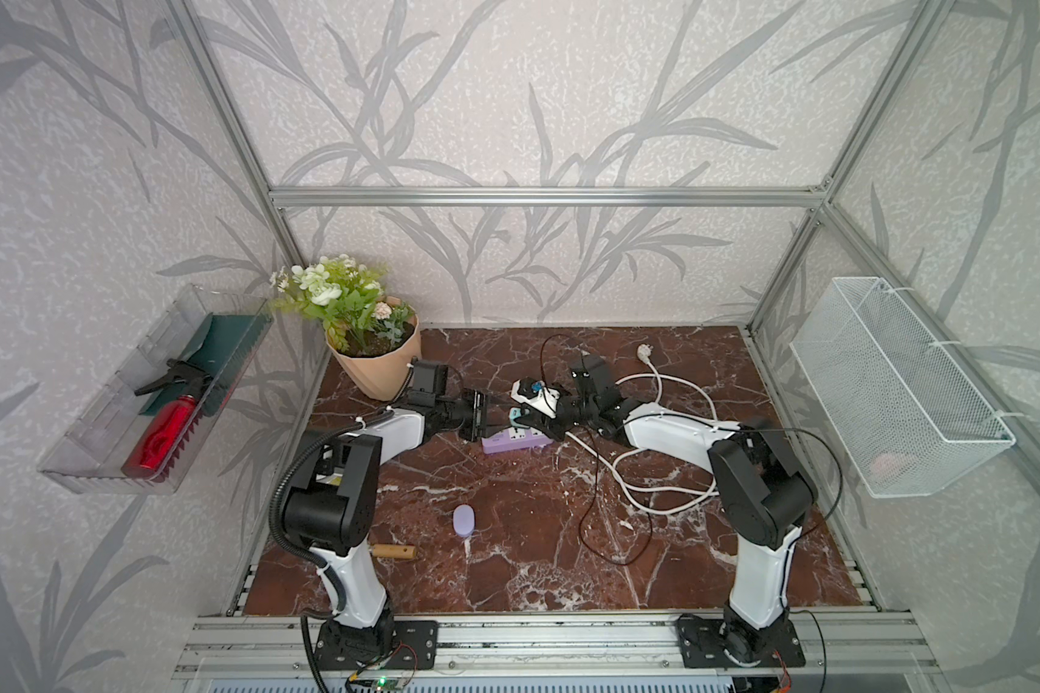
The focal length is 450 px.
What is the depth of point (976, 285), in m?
0.673
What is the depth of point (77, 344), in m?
0.573
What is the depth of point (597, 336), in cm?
121.7
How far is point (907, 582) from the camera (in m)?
0.780
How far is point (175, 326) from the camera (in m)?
0.725
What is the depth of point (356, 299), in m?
0.892
